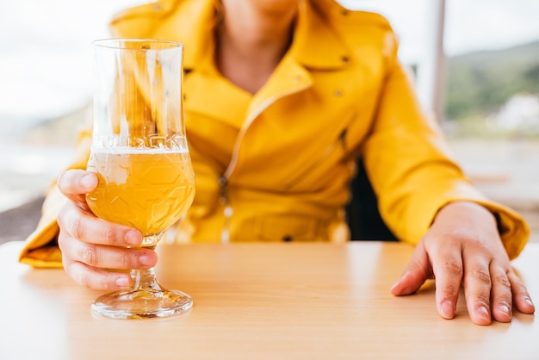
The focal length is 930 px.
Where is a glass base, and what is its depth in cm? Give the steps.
Pixel: (142, 303)
Opposite edges: (91, 306), (192, 301)
Size in pixels = √((192 − 91)² + (306 − 301)²) = 101 px
Physical size ≈ 7.5 cm
Depth = focal length × physical size ÷ size in pixels = 930 × 7.5 ÷ 101 = 69.1 cm
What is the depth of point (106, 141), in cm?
68.7
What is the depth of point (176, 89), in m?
0.696
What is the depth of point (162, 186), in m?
0.681
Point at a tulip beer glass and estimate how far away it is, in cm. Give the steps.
Pixel: (140, 160)
Opposite edges: (135, 39), (145, 315)
Size in pixels = √((145 − 135)² + (315 − 39)²) = 276 px
Physical size ≈ 20.3 cm
Depth = focal length × physical size ÷ size in pixels = 930 × 20.3 ÷ 276 = 68.4 cm
